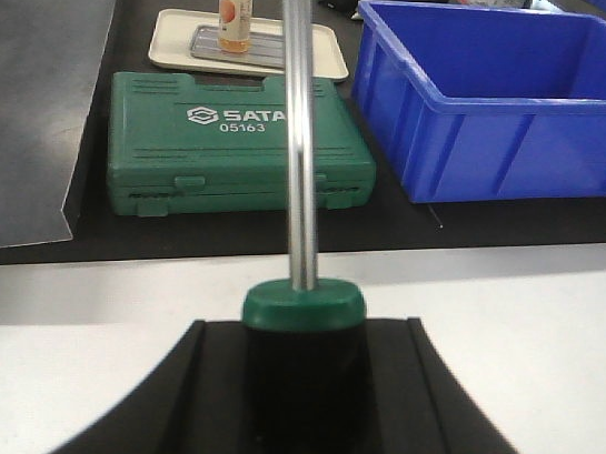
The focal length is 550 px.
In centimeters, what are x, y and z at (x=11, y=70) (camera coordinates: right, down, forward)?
(-46.1, -24.9, 87.4)

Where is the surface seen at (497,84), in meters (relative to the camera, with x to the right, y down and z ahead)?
(0.376, -0.275, 1.055)

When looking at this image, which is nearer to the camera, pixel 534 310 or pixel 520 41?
pixel 534 310

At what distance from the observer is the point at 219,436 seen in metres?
0.08

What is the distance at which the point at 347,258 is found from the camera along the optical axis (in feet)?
2.44

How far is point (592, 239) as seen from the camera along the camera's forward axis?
83.6 centimetres

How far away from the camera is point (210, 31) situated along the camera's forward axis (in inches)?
44.60

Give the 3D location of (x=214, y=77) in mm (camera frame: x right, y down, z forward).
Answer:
(-162, -276, 1003)

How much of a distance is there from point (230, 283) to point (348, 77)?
0.56 m

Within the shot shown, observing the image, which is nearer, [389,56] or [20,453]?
[20,453]

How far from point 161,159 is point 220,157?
0.07m

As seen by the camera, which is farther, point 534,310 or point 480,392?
point 534,310

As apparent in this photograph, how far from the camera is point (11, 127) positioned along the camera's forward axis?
0.75 meters

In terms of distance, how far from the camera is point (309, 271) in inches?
4.61

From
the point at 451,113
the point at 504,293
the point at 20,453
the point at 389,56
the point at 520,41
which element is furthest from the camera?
the point at 520,41

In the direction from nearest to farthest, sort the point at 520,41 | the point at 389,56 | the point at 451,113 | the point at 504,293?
the point at 451,113, the point at 504,293, the point at 389,56, the point at 520,41

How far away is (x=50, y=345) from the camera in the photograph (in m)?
0.58

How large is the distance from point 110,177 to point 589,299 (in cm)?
63.9

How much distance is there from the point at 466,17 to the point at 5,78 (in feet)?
2.51

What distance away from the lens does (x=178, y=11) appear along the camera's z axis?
1.18 metres

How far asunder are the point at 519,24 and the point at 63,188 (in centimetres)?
81.3

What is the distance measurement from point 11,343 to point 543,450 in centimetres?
55.6

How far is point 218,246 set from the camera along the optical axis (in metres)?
0.71
